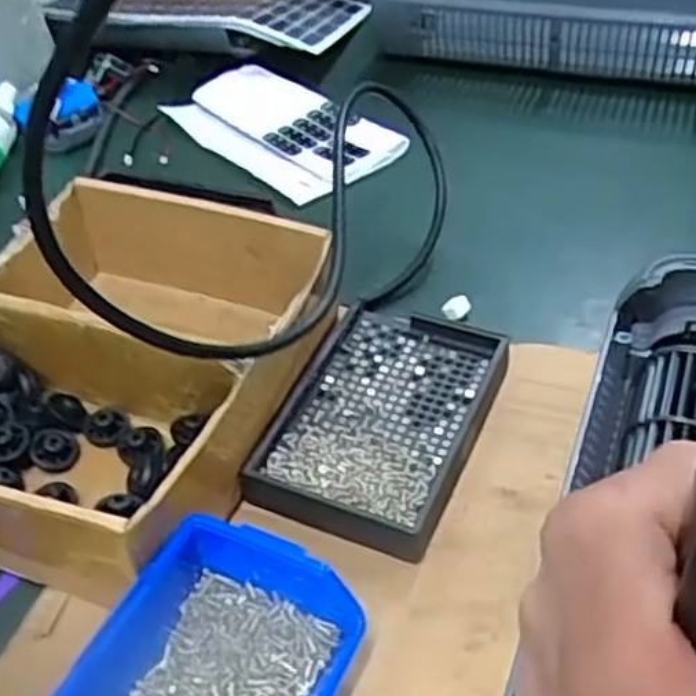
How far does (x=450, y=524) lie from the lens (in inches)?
16.18

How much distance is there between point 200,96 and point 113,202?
0.256 meters

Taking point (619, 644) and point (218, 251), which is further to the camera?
point (218, 251)

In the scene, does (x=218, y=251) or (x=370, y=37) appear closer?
(x=218, y=251)

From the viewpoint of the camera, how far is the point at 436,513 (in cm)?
40.2

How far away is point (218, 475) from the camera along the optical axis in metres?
0.421

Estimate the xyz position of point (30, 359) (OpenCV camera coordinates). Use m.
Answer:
(-0.170, 0.006, 0.460)

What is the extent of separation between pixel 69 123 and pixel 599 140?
16.04 inches

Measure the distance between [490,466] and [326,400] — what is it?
8.8 cm

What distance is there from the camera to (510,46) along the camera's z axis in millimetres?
723

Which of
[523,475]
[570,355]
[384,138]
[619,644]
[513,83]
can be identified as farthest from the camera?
[513,83]

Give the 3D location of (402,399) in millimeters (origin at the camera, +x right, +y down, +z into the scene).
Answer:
(27, 26, 449)

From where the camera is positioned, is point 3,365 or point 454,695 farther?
point 3,365

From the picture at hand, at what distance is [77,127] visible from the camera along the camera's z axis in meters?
0.681

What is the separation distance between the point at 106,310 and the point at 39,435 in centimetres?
14.5

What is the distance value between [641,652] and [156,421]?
36.0cm

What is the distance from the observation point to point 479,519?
1.348 feet

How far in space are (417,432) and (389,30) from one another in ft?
1.423

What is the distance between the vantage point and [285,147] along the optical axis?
66.3 cm

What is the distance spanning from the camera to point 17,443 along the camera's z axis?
1.403ft

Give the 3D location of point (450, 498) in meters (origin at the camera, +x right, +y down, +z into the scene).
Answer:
(0.048, 0.072, 0.421)

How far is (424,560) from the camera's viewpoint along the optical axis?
397mm

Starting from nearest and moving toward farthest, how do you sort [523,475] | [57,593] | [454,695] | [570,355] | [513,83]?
[454,695]
[57,593]
[523,475]
[570,355]
[513,83]
